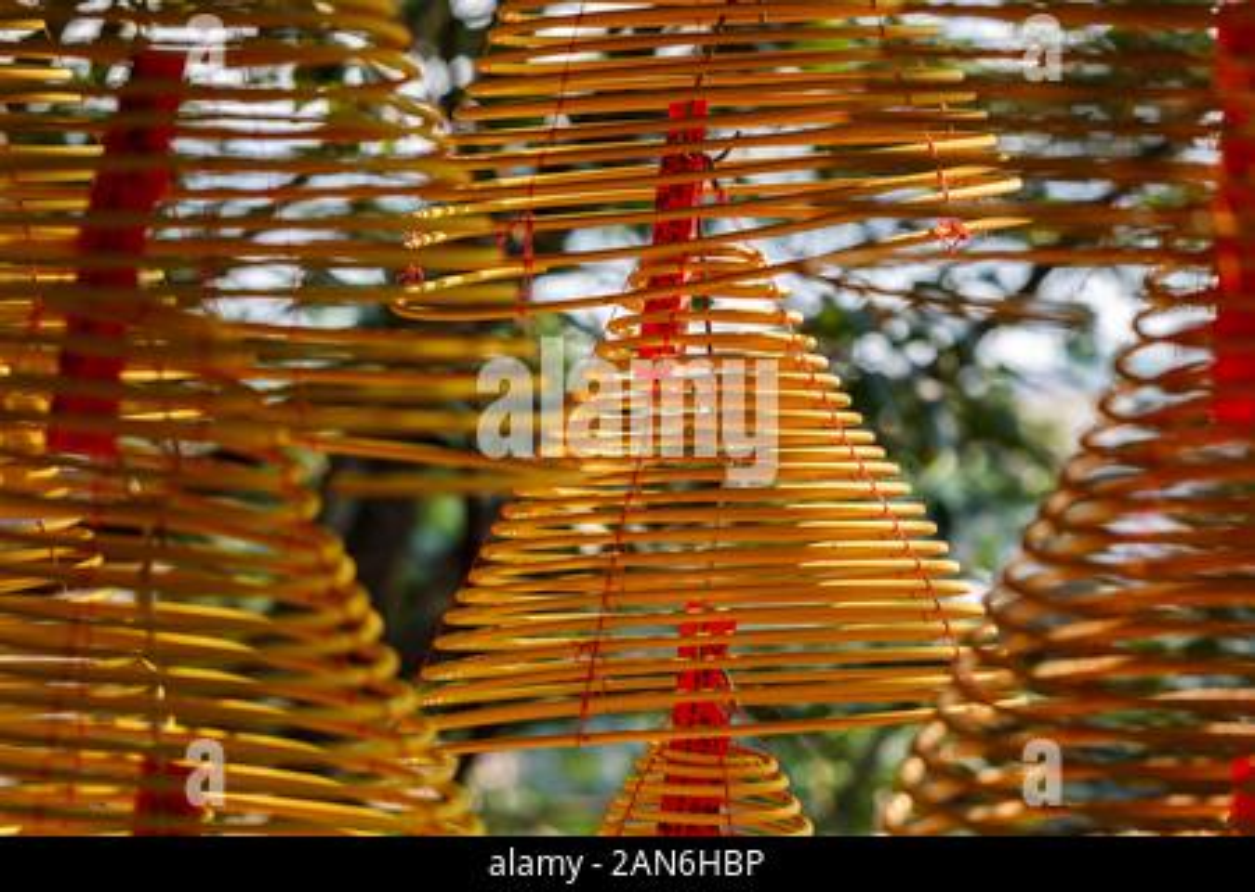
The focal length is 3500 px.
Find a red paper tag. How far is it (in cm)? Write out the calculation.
Position in the image: (118, 246)
Opposite edges: (73, 450), (160, 51)
Apparent span = √((160 − 73)² + (450 − 51)²) = 408 px
Real span ≈ 28.8 cm
Depth = focal length × real span ÷ apparent span = 3500 × 28.8 ÷ 408 = 247.1 cm
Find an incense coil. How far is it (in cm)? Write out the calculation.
Position in the image: (704, 558)
Opposite edges: (425, 703), (888, 464)
Apparent span = √((888 − 425)² + (703 − 464)²) = 521 px
Real span ≈ 42.8 cm
Depth = focal length × real span ÷ apparent span = 3500 × 42.8 ÷ 521 = 287.5 cm
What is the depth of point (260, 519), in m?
2.33
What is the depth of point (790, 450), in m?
2.88
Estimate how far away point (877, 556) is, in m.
2.88
